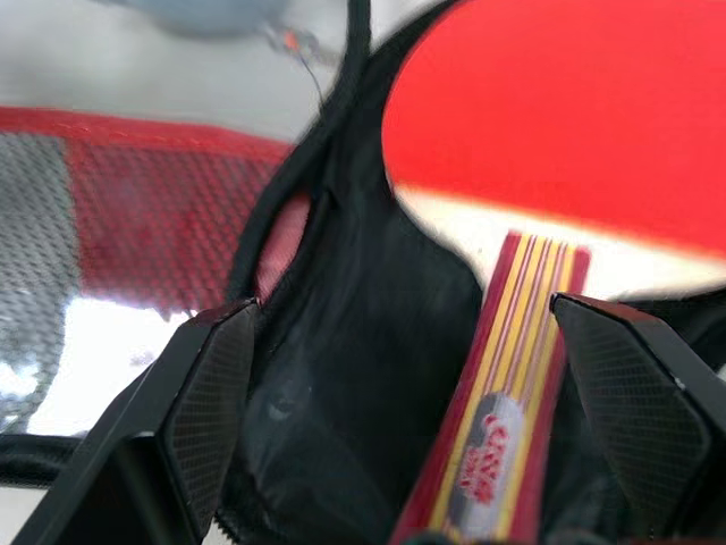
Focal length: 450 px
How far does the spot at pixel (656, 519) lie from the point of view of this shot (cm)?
~6.7 centimeters.
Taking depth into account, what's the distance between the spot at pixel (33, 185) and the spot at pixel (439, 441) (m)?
~0.199 meters.
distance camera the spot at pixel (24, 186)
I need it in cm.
~19.5 centimeters.
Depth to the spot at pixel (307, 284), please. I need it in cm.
~16.7 centimeters.
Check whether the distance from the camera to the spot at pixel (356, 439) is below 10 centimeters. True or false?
False.
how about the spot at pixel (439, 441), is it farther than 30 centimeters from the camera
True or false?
False.
